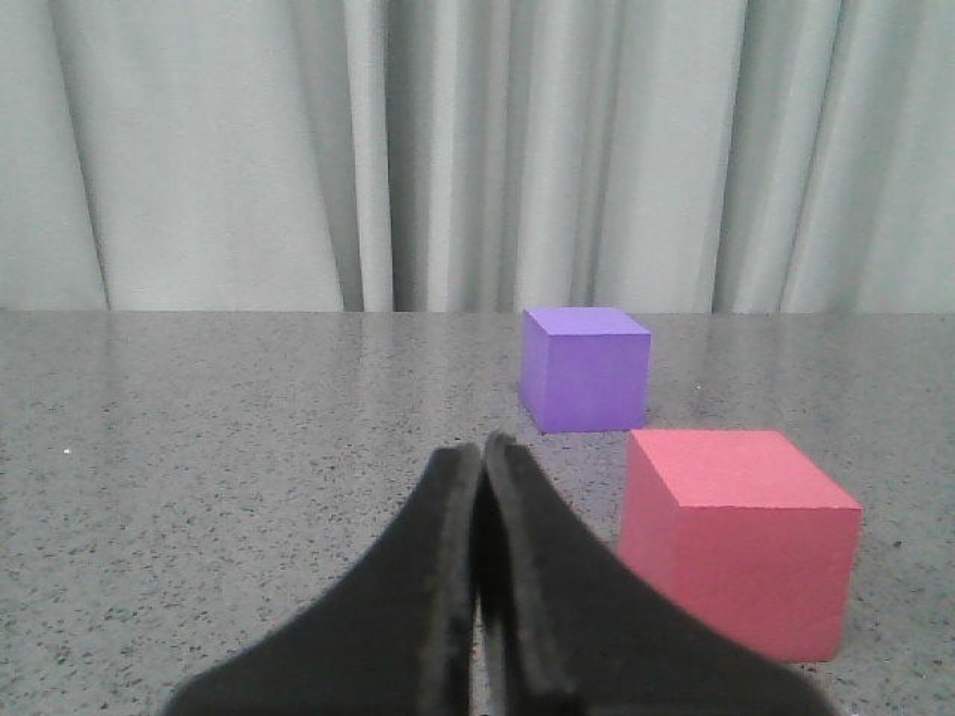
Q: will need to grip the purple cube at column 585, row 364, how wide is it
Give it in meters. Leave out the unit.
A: 0.080
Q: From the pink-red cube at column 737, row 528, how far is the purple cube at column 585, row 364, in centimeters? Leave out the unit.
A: 18.5
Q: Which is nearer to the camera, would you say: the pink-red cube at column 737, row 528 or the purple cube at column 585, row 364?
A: pink-red cube
